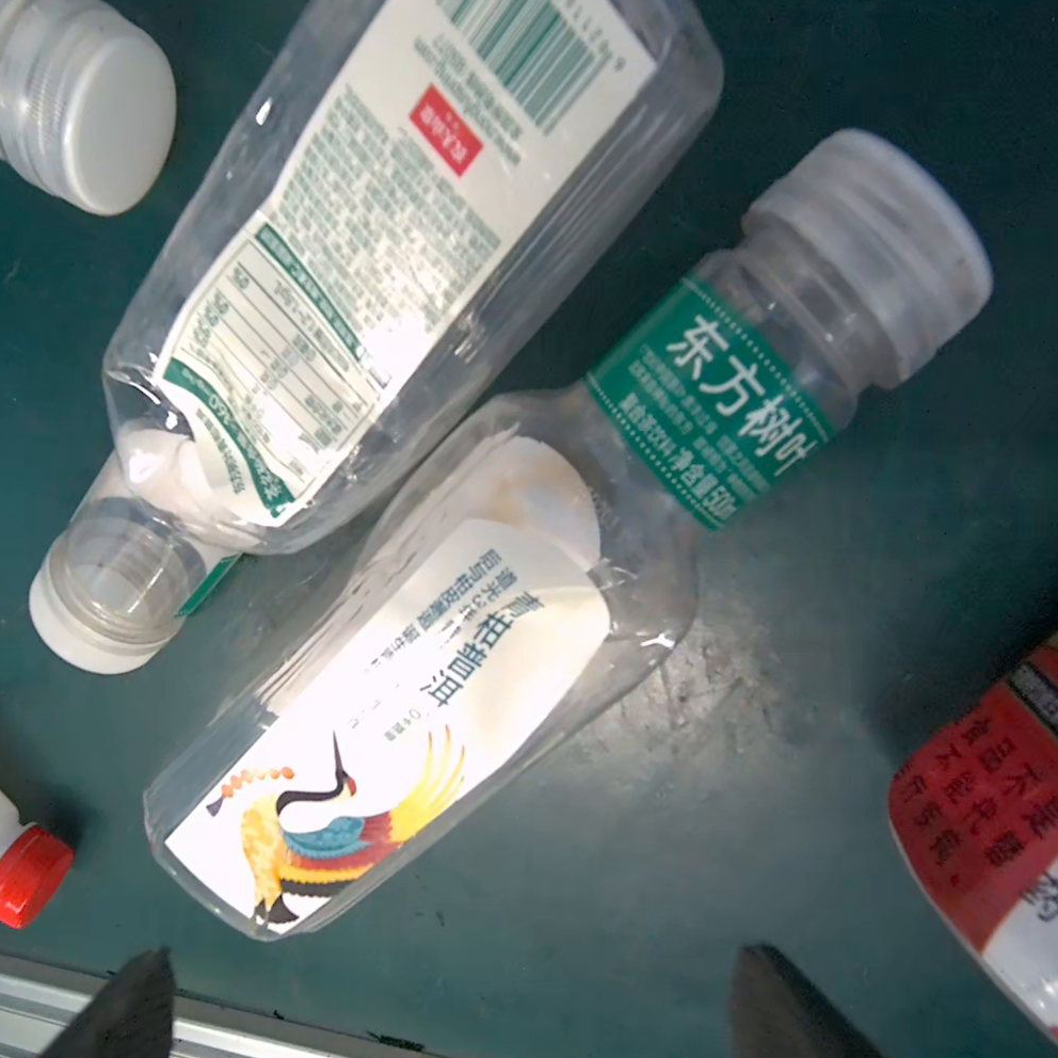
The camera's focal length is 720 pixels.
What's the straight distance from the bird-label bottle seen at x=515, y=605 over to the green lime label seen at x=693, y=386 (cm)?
Around 4.8 cm, point to point.

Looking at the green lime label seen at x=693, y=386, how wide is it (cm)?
Roughly 3.6 cm.

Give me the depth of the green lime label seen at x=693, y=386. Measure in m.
0.126 m or so.

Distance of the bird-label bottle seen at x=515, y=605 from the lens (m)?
I'd estimate 0.134 m.

